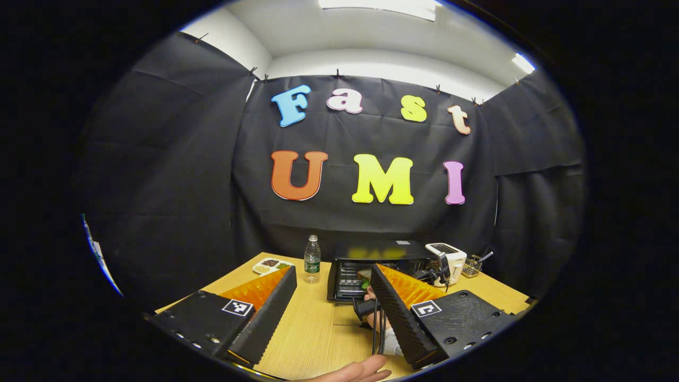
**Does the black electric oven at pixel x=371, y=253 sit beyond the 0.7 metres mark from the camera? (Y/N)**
N

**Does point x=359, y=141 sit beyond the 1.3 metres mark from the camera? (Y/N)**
N

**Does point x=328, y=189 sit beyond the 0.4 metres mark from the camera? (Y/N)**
Y

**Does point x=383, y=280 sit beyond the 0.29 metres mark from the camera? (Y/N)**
N

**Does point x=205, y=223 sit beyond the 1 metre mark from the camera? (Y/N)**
N

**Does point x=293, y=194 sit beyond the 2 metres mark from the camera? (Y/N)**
N

